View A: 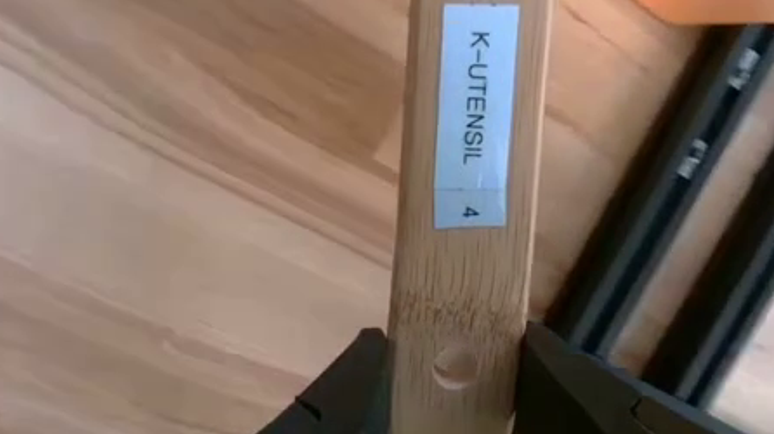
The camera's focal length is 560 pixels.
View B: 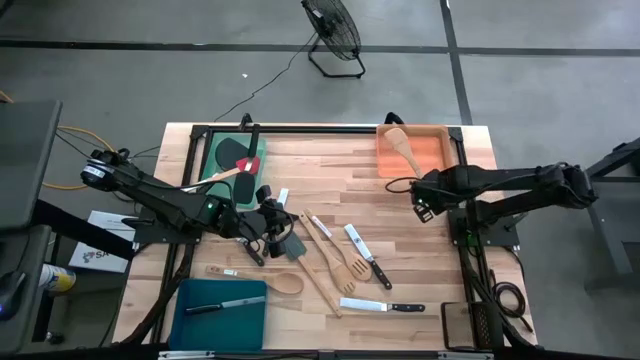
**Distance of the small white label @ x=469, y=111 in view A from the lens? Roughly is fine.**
That's 9 cm.

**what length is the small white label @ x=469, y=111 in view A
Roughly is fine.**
Around 4 cm, longest side.

